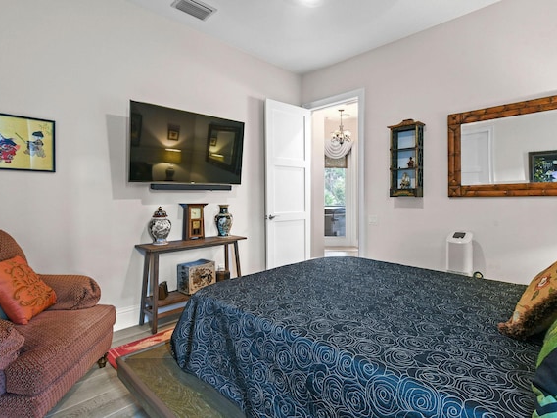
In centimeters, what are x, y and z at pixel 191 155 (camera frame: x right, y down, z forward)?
(-89, -55, 331)

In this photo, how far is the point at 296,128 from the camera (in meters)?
4.34

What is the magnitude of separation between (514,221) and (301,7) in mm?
2745

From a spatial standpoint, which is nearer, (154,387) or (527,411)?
(527,411)

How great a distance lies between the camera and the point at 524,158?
2.78 meters

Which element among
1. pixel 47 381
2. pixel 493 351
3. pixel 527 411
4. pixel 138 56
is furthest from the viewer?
pixel 138 56

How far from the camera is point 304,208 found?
14.7ft

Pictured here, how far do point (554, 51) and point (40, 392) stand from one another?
4176 mm

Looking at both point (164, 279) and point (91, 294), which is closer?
point (91, 294)

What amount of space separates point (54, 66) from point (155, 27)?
3.35 ft

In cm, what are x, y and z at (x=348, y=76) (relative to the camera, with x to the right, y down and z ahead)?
(89, -168, 411)

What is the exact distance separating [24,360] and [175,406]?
0.73 metres

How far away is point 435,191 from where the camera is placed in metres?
3.37

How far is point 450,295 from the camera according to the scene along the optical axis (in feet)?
5.60

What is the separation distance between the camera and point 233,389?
148 centimetres

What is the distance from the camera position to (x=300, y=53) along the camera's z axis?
3.95 metres

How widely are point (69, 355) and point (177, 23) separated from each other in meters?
3.12

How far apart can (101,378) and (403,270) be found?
2180 millimetres

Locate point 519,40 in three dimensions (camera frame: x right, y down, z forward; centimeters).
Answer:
(211, -147, 280)

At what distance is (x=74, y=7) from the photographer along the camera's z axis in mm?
2710

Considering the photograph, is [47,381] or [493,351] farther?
[47,381]

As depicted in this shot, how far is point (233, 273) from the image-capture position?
12.9ft

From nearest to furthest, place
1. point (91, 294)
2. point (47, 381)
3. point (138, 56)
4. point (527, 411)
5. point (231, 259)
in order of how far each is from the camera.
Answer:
point (527, 411), point (47, 381), point (91, 294), point (138, 56), point (231, 259)
